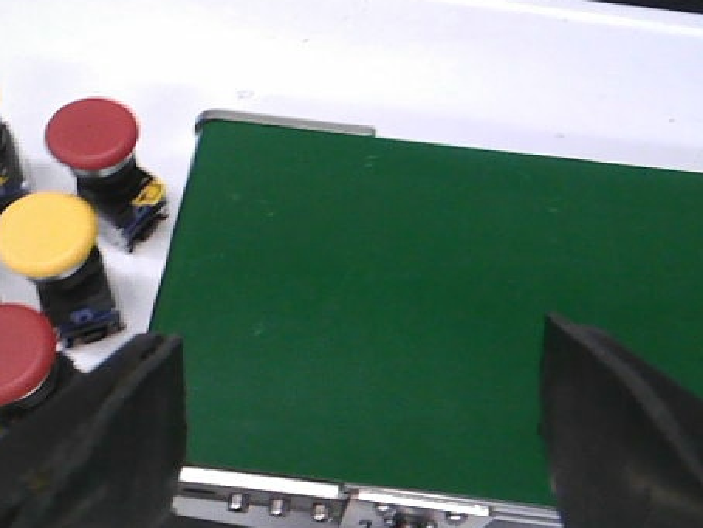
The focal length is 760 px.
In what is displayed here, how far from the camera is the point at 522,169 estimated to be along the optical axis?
32.9 cm

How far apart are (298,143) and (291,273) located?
6.3 cm

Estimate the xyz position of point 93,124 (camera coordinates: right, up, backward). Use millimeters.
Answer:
(-110, 59, -322)

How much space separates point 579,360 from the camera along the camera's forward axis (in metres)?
0.107

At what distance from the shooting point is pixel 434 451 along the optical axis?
27.1 centimetres

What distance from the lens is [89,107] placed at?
1.067 ft

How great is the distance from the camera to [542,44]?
0.456 metres

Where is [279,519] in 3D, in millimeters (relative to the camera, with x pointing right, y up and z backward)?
(-28, -99, -308)

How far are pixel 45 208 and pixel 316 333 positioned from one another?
0.118 metres

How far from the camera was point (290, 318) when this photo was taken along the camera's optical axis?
29.2 centimetres

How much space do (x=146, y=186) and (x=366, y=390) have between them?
149mm

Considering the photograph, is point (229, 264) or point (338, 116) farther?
point (338, 116)

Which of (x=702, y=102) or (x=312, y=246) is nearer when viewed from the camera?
(x=312, y=246)

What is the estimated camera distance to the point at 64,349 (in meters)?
0.354

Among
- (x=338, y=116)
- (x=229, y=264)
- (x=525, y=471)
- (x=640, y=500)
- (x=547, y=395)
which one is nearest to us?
(x=640, y=500)

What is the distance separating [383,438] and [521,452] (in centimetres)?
4.9

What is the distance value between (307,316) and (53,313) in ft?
0.381

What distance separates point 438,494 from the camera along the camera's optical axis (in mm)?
265

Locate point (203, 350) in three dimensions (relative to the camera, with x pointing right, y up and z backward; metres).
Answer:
(-0.054, -0.032, -0.283)

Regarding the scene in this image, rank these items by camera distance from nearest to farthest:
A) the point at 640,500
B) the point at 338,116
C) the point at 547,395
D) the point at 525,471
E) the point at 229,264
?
the point at 640,500
the point at 547,395
the point at 525,471
the point at 229,264
the point at 338,116

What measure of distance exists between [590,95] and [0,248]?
1.060 ft

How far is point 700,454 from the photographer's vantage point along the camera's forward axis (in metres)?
0.079

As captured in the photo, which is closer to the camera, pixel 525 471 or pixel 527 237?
pixel 525 471
